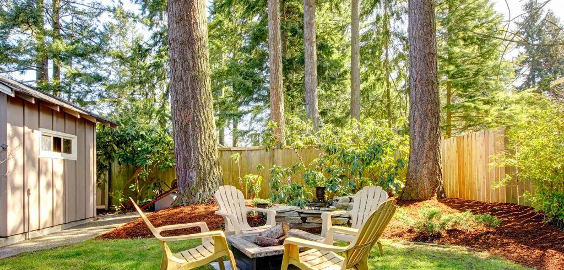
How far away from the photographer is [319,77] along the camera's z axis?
42.3 ft

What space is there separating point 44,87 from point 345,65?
10.6 metres

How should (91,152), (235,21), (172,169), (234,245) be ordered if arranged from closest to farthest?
(234,245), (91,152), (172,169), (235,21)

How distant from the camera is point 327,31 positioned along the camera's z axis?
12789 millimetres

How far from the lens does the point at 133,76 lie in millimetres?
12969

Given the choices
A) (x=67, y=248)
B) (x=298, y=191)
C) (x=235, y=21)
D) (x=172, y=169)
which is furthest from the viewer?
(x=235, y=21)

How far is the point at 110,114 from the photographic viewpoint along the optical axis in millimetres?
14984

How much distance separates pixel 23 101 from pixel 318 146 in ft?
16.5

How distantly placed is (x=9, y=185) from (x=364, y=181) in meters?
5.65

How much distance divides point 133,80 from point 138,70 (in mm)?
384

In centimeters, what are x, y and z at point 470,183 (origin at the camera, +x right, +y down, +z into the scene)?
(360, 93, 697)

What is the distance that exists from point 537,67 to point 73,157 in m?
7.46

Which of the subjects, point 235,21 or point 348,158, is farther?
point 235,21

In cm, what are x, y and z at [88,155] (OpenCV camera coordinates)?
(-383, 40, 720)

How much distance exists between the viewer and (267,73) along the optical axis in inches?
522

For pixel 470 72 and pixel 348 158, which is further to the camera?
pixel 470 72

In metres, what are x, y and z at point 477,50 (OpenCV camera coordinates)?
(5.67, -2.45, 10.54)

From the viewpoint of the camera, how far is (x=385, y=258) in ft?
12.8

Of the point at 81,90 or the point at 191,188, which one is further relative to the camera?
the point at 81,90

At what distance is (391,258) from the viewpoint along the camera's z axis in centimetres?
389

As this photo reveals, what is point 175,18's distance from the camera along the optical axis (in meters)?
6.74

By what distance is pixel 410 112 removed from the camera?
22.9ft

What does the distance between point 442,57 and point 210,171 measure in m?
8.66
